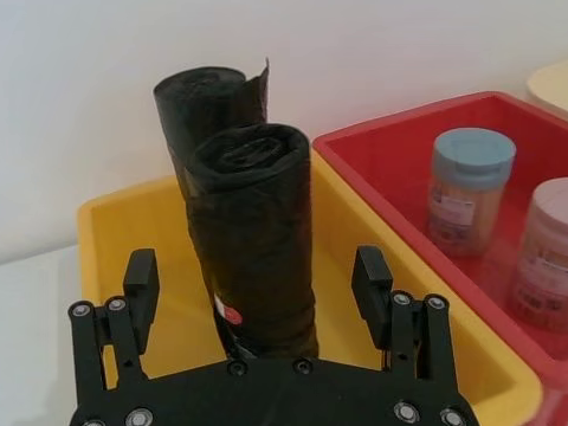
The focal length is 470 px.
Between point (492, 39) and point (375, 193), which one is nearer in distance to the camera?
point (375, 193)

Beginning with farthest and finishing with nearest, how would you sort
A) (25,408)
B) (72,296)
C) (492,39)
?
(492,39) > (72,296) > (25,408)

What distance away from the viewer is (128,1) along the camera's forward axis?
31.4cm

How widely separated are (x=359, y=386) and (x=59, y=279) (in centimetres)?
33.2

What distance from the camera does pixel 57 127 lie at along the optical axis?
34.7 centimetres

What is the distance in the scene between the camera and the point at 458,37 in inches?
17.62

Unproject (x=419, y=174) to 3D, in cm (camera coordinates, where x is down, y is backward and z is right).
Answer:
(-3.6, -45.1, 12.8)

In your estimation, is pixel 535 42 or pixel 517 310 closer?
pixel 517 310

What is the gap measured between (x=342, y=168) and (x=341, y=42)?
118 millimetres

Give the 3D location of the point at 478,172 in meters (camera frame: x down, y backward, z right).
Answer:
(-0.027, -0.318, 0.129)

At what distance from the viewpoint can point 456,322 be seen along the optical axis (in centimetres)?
23.6

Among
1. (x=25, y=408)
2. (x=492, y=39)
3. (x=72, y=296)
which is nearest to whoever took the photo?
(x=25, y=408)

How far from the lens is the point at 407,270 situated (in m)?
0.269

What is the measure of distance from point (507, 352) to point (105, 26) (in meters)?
0.314

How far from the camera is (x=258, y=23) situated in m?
0.363

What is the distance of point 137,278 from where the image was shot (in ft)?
0.527

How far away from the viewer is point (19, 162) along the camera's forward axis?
13.87 inches

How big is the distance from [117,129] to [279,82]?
5.51 inches

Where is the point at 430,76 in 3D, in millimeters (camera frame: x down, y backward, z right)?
(-131, -457, 140)

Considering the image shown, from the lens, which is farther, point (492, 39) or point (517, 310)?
point (492, 39)

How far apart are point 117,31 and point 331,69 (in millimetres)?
182

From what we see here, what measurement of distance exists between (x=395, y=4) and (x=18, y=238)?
0.385 metres

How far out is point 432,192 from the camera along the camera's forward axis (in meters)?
0.351
